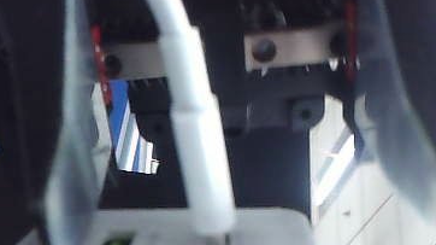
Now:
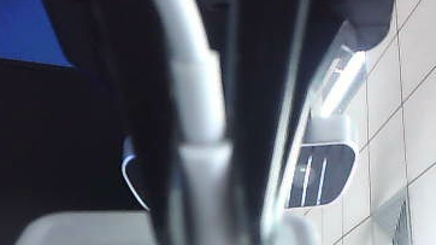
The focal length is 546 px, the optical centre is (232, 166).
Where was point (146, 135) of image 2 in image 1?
moved
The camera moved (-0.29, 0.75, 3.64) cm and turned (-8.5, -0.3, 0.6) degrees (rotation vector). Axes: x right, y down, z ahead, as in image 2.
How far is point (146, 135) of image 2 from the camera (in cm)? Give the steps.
Match in image 1: it moved, so can't triangulate
Depth ~ 8.5 cm
